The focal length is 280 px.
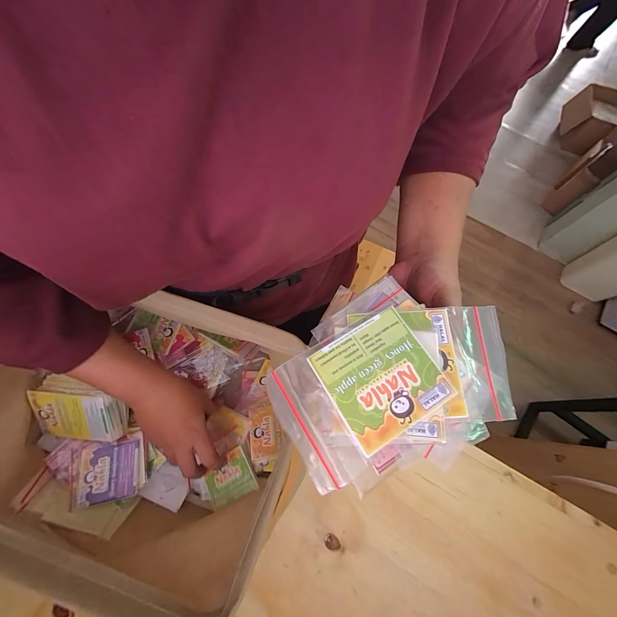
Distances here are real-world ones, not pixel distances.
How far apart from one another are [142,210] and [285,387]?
0.123 m

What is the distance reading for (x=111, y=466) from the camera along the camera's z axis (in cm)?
34.7

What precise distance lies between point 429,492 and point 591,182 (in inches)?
67.28

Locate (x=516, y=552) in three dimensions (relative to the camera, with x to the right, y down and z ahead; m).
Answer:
(0.274, 0.321, 0.367)

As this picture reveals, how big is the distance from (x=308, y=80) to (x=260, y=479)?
402 millimetres

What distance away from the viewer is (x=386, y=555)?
0.365 metres

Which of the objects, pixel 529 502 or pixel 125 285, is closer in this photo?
pixel 125 285

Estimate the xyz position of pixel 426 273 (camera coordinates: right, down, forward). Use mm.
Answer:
(101, -30, 240)

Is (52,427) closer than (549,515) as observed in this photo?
Yes

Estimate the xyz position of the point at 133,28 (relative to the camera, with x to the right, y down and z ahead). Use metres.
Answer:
(-0.066, -0.106, 0.106)

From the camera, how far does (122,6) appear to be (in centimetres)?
10.2

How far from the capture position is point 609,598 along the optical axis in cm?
35.4

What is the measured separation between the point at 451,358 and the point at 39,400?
44.7 cm

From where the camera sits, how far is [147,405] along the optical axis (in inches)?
11.71

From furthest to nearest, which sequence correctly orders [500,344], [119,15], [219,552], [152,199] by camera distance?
[219,552] → [500,344] → [152,199] → [119,15]

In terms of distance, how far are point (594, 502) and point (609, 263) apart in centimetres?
121.0

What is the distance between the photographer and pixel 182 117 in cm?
12.3

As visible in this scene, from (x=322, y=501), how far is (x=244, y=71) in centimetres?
44.8

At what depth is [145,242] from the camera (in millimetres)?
160

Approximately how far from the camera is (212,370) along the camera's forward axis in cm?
40.8

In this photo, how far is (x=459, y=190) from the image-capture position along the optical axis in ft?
0.862

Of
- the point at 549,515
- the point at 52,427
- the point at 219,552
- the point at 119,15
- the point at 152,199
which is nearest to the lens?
the point at 119,15

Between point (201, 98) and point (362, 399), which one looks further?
point (362, 399)
